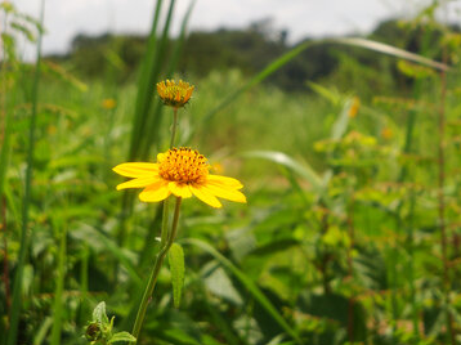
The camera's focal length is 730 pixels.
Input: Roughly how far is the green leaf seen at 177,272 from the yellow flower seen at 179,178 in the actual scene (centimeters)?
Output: 4.1cm
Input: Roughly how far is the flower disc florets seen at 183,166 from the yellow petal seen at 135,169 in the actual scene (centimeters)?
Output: 2.3cm
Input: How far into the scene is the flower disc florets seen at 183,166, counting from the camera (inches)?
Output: 11.8in
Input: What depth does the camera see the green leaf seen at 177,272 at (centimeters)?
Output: 27.8cm
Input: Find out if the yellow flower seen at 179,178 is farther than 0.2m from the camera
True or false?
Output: true
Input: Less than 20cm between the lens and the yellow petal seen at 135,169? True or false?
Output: false
